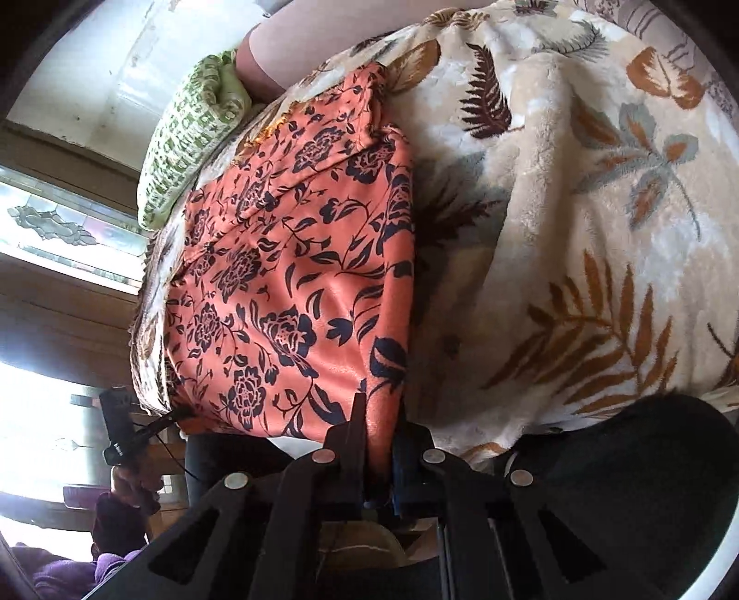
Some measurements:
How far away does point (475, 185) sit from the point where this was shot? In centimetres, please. It's about 19.1 cm away.
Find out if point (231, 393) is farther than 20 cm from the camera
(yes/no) Yes.
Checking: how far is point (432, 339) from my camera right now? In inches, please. Maybe 7.5 in.
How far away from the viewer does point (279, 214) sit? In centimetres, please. Maybe 29.7 cm.
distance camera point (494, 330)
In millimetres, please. Maybe 166 mm.
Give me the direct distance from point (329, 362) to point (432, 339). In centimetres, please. 7.8 cm
